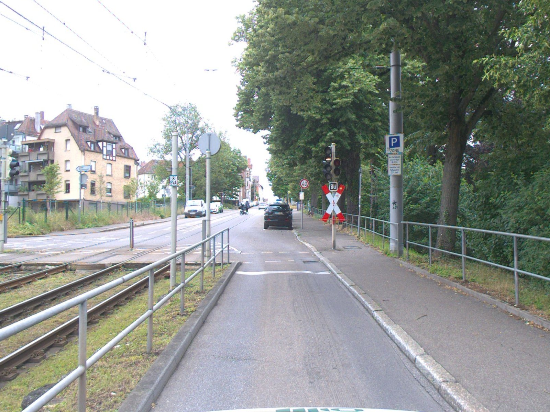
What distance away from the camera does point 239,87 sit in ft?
103

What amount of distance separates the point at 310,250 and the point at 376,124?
8.40 metres

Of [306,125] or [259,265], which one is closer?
[259,265]

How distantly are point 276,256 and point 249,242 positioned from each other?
6.47 metres

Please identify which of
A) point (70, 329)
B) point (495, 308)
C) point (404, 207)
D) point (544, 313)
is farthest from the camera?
point (404, 207)

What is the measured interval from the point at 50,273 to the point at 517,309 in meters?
12.3

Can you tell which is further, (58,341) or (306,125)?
(306,125)

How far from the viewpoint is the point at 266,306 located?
8848mm

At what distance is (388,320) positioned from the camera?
7203mm

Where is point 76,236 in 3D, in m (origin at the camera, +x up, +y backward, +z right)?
(-1.50, -28.94, -10.23)

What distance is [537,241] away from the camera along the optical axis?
8.14 metres

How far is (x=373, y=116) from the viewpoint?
30854 mm

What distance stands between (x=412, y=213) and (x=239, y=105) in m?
13.5

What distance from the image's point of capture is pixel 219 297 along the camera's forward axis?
9239mm

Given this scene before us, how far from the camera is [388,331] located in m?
6.97

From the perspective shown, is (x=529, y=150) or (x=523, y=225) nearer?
(x=523, y=225)

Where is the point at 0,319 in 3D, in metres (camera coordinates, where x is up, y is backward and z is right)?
(-1.85, -9.58, -4.65)

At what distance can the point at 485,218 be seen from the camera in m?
12.5

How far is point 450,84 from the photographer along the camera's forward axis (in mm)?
11655

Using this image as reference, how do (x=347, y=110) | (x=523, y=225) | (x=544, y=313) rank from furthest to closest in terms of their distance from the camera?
(x=347, y=110), (x=523, y=225), (x=544, y=313)

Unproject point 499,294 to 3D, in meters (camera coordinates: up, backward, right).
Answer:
(-1.24, -8.14, 3.33)

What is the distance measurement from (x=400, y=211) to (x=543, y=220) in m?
11.8

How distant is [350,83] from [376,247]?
7993 mm
